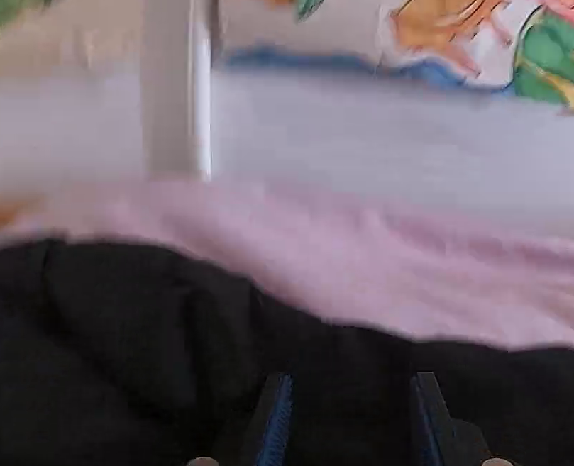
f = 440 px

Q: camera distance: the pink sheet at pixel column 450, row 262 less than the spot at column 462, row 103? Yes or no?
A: yes
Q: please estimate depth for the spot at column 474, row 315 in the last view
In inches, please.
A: 6.8 in
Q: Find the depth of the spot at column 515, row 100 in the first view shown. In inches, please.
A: 10.4 in
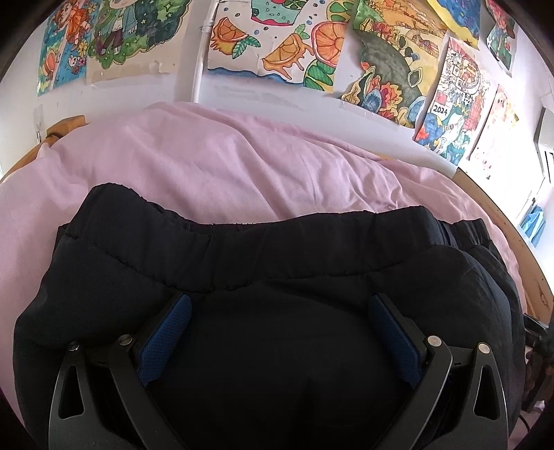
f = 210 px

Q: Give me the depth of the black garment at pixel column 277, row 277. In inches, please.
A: 4.7 in
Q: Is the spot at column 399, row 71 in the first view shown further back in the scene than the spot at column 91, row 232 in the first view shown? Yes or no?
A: yes
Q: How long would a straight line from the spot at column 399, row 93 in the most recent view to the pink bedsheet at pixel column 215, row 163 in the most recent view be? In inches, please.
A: 18.6 in
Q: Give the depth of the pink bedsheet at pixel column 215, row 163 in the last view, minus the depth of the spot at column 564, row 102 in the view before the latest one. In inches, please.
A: -2.1 in
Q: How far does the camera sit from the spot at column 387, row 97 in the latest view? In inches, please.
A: 14.9 in
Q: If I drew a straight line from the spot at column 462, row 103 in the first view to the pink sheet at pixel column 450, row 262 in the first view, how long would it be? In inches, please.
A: 4.9 in
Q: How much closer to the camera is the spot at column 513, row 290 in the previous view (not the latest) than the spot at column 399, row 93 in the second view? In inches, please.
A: 6.7 in
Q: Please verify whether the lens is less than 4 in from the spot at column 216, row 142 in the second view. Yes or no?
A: no
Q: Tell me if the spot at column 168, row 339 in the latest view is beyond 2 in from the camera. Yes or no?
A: yes
